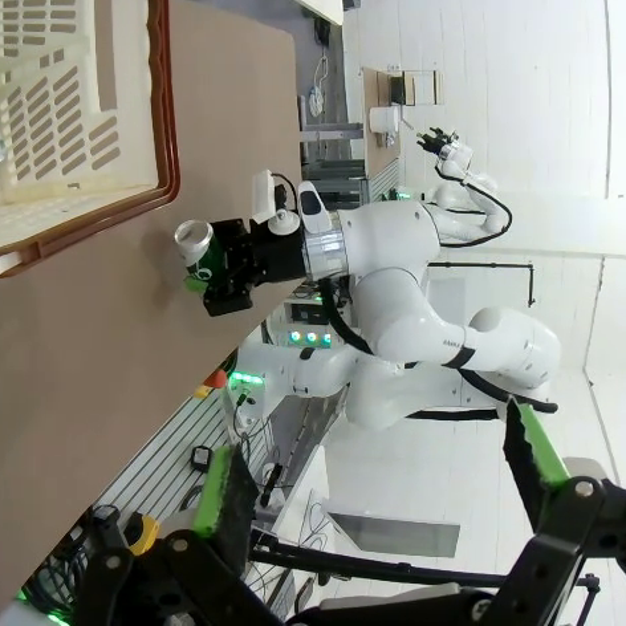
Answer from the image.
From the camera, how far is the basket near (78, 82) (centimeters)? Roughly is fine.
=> From the lens, the basket near (78, 82) is about 29 cm away.
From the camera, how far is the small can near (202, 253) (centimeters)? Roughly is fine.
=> From the lens, the small can near (202, 253) is about 58 cm away.
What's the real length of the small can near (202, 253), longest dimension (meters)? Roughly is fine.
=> Based on the photo, the length of the small can near (202, 253) is estimated at 0.09 m.
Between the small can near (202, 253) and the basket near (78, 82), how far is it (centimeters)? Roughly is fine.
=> As the crow flies, the basket near (78, 82) to the small can near (202, 253) is 30 cm.
